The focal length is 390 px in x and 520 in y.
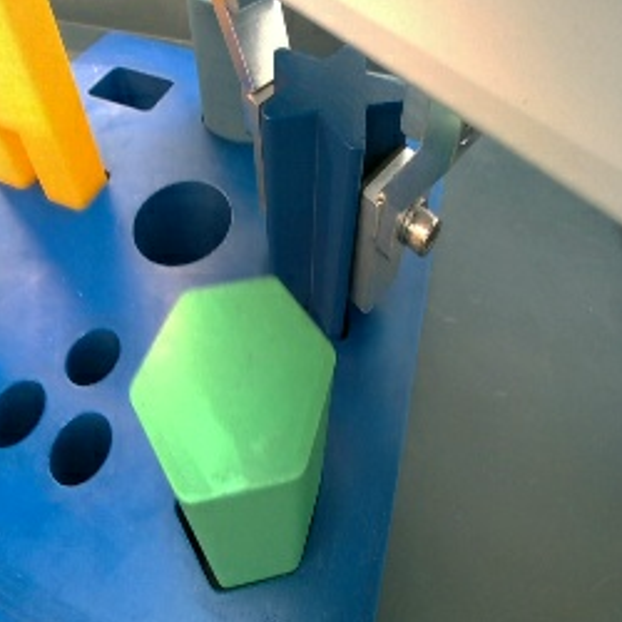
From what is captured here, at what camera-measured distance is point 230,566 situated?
0.294ft

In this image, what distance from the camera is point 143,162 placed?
0.187 m

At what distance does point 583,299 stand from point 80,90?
0.302 meters

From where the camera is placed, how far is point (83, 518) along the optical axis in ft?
0.352

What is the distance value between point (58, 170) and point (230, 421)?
5.48 inches

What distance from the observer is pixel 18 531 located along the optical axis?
105mm

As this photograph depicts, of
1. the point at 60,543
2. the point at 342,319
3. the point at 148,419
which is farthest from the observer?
the point at 342,319

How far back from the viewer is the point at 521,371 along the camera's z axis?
19.9 cm

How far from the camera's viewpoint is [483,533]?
0.159 m

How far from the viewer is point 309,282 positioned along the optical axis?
0.500ft

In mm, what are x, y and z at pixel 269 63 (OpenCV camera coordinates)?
(-14, -64, 133)

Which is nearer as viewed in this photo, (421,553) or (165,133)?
(421,553)

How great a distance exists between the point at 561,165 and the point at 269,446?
0.058m

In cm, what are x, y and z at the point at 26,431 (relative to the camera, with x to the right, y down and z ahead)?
(-10.0, 3.2, 13.3)

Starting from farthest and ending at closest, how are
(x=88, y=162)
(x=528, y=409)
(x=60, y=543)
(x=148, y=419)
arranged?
(x=528, y=409) → (x=88, y=162) → (x=60, y=543) → (x=148, y=419)

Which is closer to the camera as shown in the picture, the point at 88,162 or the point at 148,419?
the point at 148,419

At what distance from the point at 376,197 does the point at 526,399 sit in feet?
0.420

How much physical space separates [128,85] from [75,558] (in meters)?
0.209

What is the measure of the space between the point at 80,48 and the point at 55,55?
10.10 inches

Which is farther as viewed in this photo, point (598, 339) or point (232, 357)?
point (598, 339)

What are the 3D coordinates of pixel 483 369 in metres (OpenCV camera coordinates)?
(0.088, 0.022, 0.198)

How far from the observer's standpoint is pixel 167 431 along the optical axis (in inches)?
2.68

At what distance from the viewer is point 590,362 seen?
0.204m
